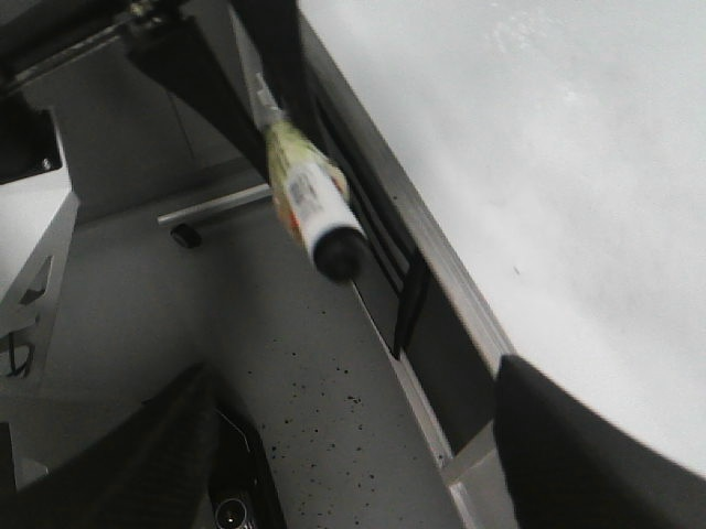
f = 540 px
Compute the depth of the surface at <273, 65> in camera coordinates. Use inches. Answer: 7.3
From the camera's point of view, which is nearer: the surface at <327, 330> or the surface at <6, 246>? Answer: surface at <6, 246>
In this picture, how far from the camera is the surface at <91, 123>, in inches? Answer: 41.2
Which is the closer of the two, the surface at <597, 338> or the surface at <167, 190>? Answer: surface at <597, 338>
What is the depth value of the surface at <71, 224>, in inches? Answer: 19.9
